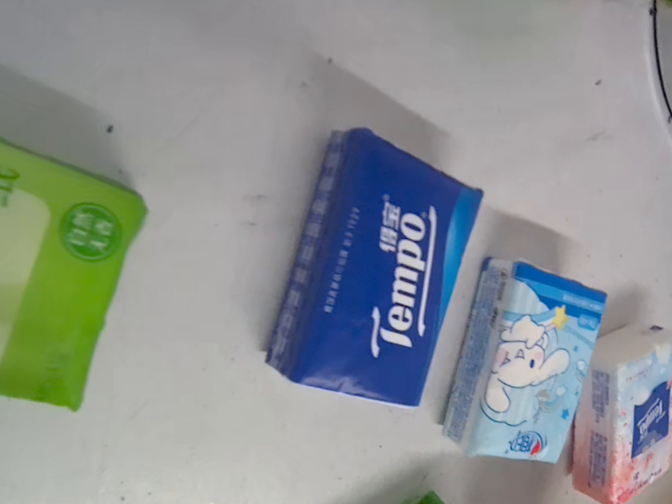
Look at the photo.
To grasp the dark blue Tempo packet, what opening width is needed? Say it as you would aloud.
Fifty-three millimetres.
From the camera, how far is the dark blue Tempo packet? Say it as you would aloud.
One hundred sixty-two millimetres.
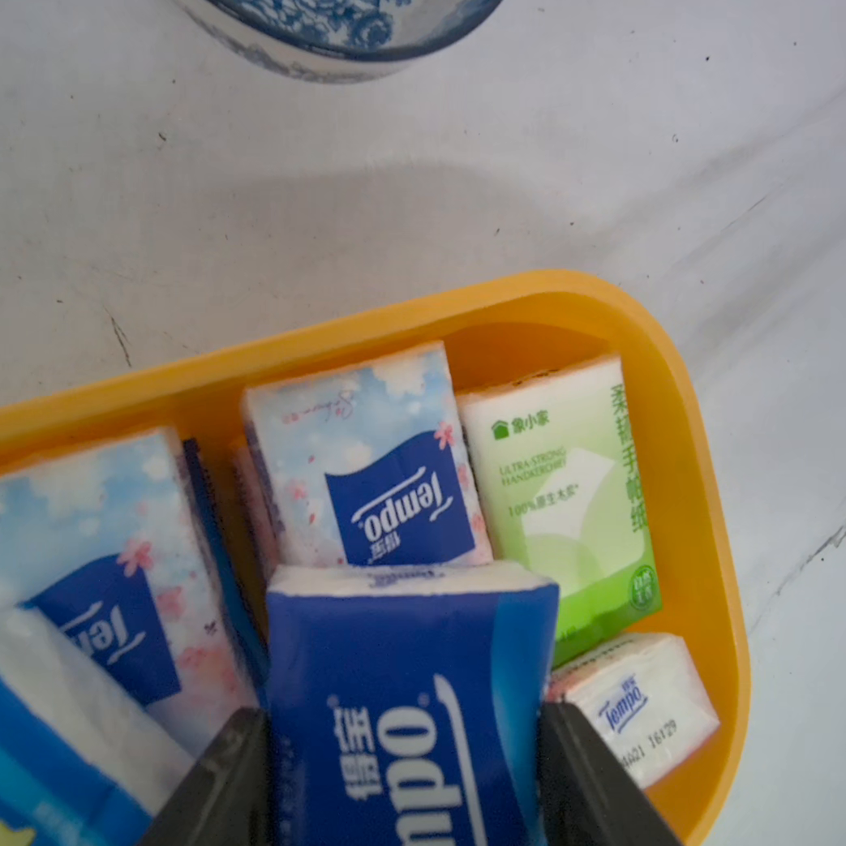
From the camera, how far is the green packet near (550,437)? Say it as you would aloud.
One hundred thirty-seven millimetres.
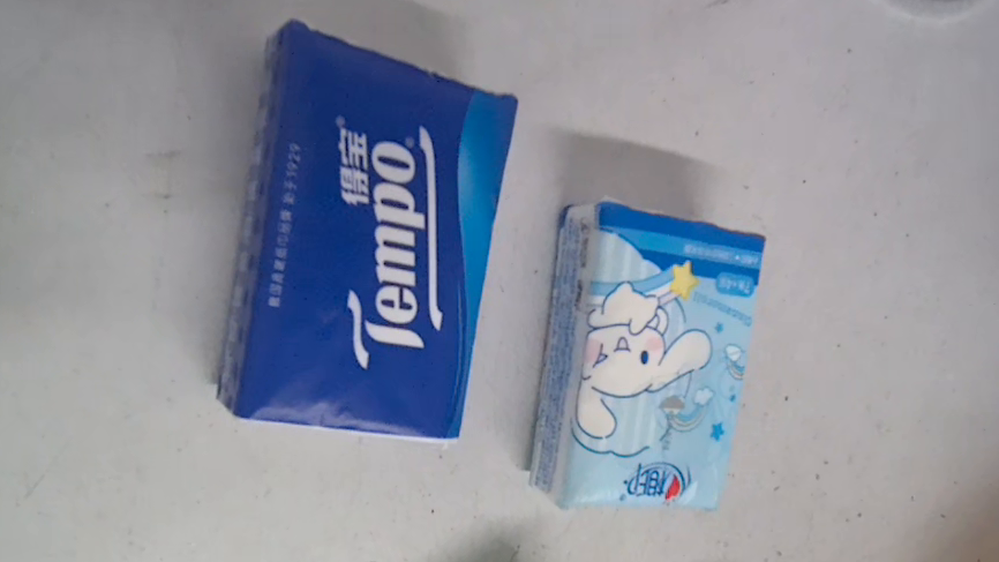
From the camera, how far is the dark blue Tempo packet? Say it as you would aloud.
One hundred fifty-six millimetres.
